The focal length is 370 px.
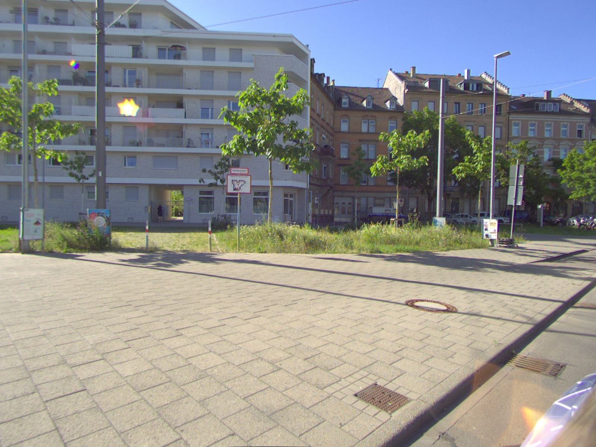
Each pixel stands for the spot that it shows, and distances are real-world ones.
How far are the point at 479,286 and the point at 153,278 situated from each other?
6388 mm

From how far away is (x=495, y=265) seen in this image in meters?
10.8

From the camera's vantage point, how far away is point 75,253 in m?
9.81

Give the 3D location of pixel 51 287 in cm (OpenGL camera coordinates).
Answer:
(-414, -103, -594)

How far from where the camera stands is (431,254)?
12367mm

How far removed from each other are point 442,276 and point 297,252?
460 cm

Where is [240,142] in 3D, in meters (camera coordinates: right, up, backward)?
(-2.07, 2.81, -13.09)

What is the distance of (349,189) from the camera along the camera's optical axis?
176ft

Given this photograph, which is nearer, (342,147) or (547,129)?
(342,147)

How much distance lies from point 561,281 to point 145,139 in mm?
34846

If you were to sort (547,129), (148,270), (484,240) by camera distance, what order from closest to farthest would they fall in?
(148,270)
(484,240)
(547,129)

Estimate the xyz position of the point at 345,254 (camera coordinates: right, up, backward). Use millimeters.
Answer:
(1466, -911, -11628)

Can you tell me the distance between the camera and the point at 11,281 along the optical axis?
6289 mm

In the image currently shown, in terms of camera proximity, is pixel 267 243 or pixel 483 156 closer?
pixel 267 243

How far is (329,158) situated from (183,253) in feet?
123

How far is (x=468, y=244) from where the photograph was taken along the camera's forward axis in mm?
15965

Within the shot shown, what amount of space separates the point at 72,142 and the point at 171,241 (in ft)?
89.2

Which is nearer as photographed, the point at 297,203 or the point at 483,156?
the point at 483,156

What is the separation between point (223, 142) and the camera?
45.5 feet

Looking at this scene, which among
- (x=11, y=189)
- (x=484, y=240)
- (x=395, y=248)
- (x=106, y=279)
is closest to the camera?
(x=106, y=279)

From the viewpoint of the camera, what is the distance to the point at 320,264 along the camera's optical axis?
9409 millimetres

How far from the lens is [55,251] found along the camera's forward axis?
33.7ft

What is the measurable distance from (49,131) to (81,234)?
4.35 meters
